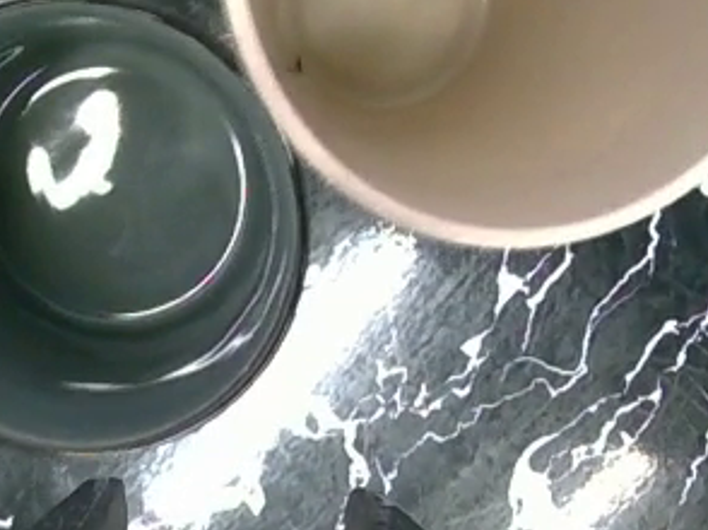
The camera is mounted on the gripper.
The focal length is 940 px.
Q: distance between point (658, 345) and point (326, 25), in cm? ~13.6cm
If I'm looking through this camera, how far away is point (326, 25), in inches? ~10.2in
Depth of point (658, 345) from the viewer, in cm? ~29.2cm
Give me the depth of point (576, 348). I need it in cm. ~28.9cm
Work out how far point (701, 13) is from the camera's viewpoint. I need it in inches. ~6.4in
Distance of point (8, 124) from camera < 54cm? yep
